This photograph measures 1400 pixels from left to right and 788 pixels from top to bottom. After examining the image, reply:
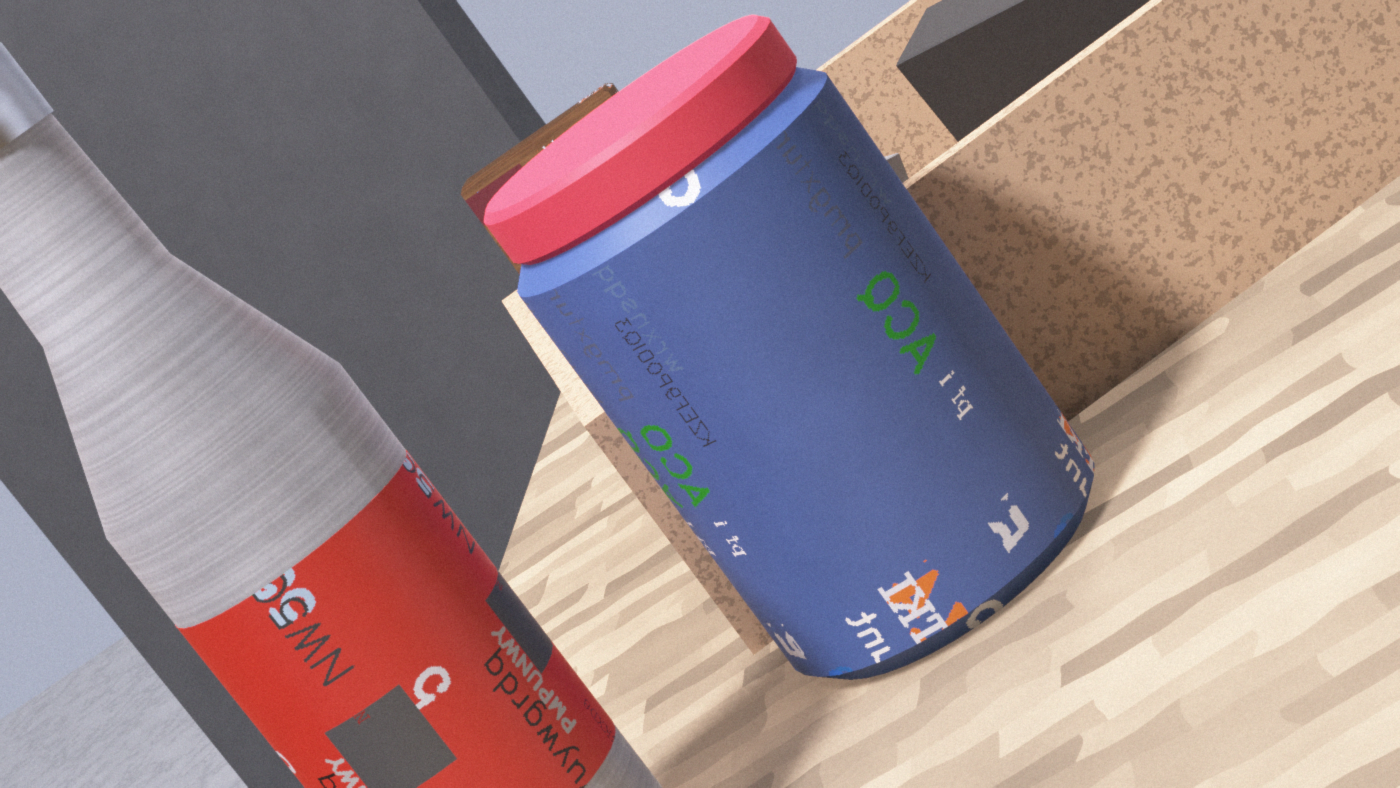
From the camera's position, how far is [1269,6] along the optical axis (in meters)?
0.693

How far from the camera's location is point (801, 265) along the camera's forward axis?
1.950 feet

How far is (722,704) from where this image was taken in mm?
682

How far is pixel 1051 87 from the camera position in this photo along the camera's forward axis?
688 mm

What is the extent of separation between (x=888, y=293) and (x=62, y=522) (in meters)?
2.534

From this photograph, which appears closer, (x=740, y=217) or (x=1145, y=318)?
(x=740, y=217)

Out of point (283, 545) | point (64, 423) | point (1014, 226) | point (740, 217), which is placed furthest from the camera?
point (64, 423)

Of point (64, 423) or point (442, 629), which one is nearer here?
point (442, 629)

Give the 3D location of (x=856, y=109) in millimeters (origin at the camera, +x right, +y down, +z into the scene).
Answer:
(54, -98, 937)

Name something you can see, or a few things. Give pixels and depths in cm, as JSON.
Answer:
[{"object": "jar", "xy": [795, 355], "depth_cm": 59.6}]

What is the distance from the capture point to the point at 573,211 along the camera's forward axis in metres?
0.595

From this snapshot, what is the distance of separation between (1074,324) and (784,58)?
0.130m

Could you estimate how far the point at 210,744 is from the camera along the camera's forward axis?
14.409 feet

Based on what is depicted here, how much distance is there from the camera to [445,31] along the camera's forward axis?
9.347ft

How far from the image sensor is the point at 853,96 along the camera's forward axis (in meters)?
0.936

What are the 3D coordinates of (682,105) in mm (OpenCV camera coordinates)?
(-4, -63, 589)

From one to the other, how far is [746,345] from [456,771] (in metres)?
0.115

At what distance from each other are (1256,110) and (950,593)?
17.0 centimetres
